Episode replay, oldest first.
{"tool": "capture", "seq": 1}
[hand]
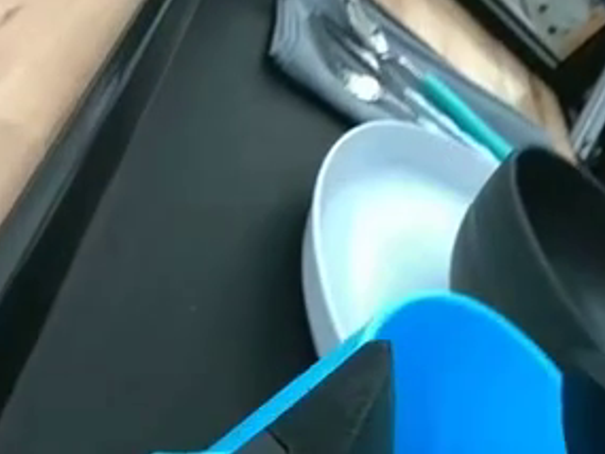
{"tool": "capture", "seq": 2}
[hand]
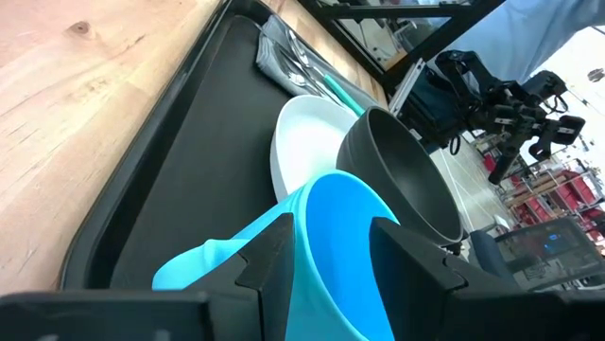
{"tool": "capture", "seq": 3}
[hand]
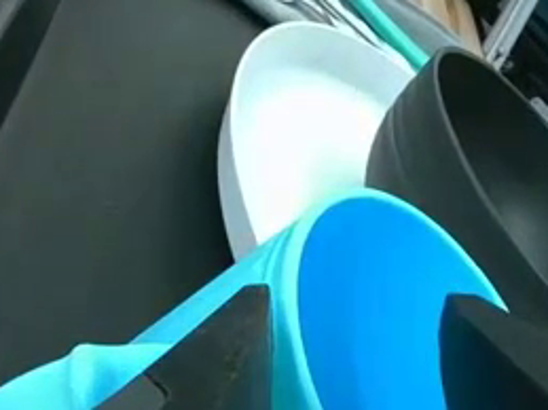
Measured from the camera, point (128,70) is 0.24 m away.
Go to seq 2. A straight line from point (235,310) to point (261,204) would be 0.18 m long.
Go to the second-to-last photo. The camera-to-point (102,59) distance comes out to 0.18 m.
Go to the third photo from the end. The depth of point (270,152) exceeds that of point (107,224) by 0.07 m.
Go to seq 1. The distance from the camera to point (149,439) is 0.19 m.
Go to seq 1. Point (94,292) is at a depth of 0.20 m.
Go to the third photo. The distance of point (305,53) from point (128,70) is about 0.10 m.
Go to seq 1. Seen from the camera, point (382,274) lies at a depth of 0.29 m.
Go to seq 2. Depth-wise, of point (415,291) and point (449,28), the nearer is point (415,291).
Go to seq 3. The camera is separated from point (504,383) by 0.08 m.
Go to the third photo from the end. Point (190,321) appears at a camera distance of 0.21 m.
